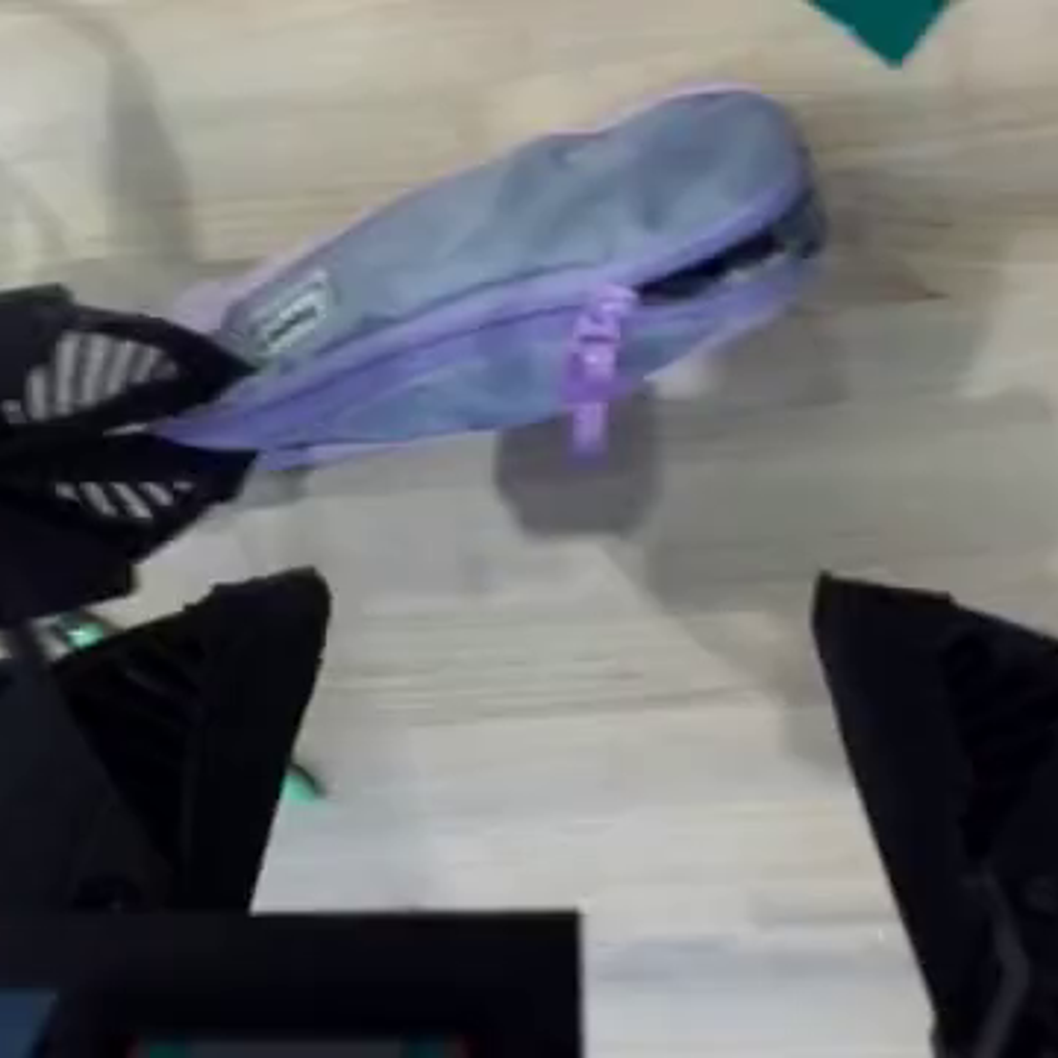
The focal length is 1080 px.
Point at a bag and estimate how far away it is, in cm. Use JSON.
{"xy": [492, 251], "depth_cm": 29.0}
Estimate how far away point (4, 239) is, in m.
0.40
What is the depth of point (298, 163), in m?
0.38
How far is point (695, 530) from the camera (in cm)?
38.2
